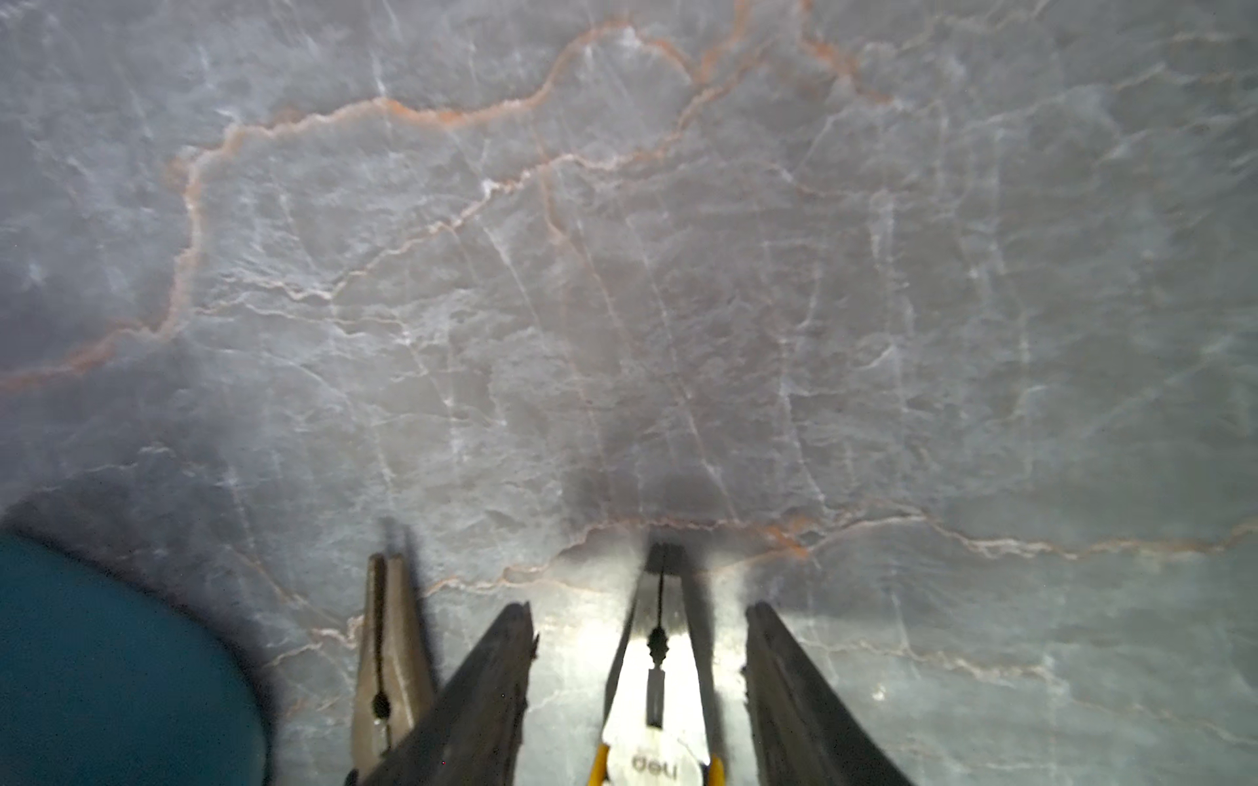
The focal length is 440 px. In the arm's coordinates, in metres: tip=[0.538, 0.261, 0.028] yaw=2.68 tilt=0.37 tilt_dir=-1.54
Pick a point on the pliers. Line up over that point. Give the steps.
Pliers: at (652, 748)
Where the gripper would land: (634, 633)
Offset right in the image ≈ 0.005 m
Offset up in the image ≈ -0.022 m
Image right, in the arm's axes = (cos(yaw), sin(yaw)) = (cos(2.68), sin(2.68)) = (-0.895, 0.445)
Image up, in the arm's axes = (-sin(yaw), cos(yaw)) = (-0.445, -0.895)
Move = offset right × image right + offset up × image up = 0.005 × (-0.895, 0.445) + (-0.022) × (-0.445, -0.895) = (0.005, 0.022) m
New position = tip + move = (0.538, 0.261) + (0.005, 0.022) = (0.543, 0.283) m
Length of the move = √(0.005² + 0.022²) = 0.023 m
Lined up to begin with (within 0.02 m)? 0.023 ≥ 0.02, so no
